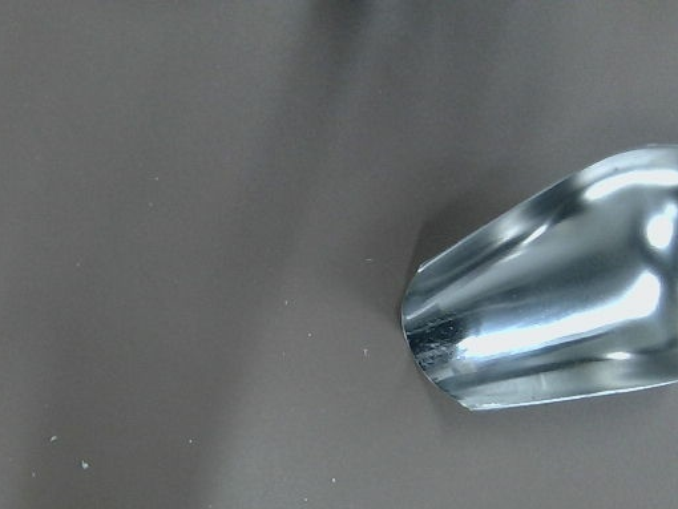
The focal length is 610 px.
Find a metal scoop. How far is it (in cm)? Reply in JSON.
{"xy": [576, 298], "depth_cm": 26.7}
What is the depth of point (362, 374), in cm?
28.8
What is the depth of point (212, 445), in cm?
29.0
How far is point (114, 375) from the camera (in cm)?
28.9
